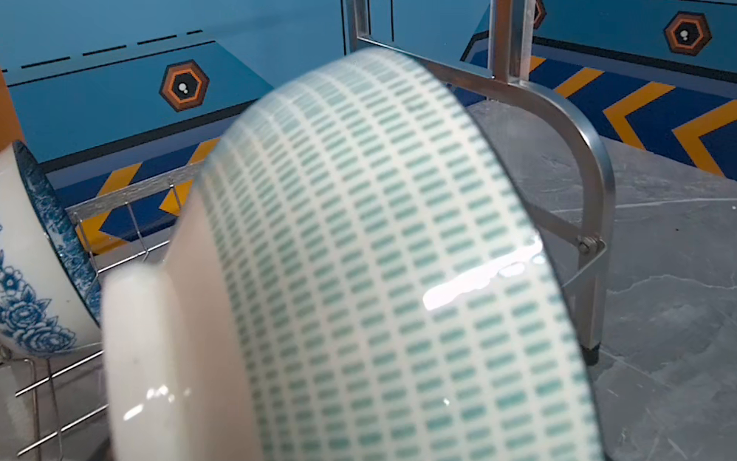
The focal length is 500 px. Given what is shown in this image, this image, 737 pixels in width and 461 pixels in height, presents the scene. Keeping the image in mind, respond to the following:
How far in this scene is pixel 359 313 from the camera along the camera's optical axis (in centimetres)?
6.1

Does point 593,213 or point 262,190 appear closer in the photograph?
point 262,190

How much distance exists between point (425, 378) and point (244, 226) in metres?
0.032

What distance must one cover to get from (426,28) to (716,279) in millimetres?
403

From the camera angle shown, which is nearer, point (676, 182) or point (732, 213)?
point (732, 213)

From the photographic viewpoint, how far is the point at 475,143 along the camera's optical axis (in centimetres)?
6.4

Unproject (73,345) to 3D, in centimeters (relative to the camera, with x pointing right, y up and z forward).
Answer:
(-14.6, -5.1, 25.3)

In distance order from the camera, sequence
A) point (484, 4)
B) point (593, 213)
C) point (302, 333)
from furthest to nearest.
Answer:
point (484, 4) > point (593, 213) > point (302, 333)

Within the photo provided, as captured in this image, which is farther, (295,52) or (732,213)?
(295,52)

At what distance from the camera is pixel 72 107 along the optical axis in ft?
1.315

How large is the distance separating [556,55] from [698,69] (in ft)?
0.577

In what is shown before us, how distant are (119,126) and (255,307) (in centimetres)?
42.9

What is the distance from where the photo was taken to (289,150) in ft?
0.241

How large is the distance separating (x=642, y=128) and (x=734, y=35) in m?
0.138

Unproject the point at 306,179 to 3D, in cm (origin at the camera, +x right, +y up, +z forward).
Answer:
(-0.9, 0.7, 6.9)

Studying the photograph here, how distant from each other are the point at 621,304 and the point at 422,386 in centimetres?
34.6

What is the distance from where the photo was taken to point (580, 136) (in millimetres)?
263

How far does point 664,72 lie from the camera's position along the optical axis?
1.830ft

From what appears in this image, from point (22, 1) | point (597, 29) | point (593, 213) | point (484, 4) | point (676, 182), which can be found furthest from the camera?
point (484, 4)

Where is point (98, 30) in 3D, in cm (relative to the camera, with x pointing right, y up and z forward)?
(-22.6, 15.6, 38.8)

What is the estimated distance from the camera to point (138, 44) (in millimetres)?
411

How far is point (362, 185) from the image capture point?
0.214 ft

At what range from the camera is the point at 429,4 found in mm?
597
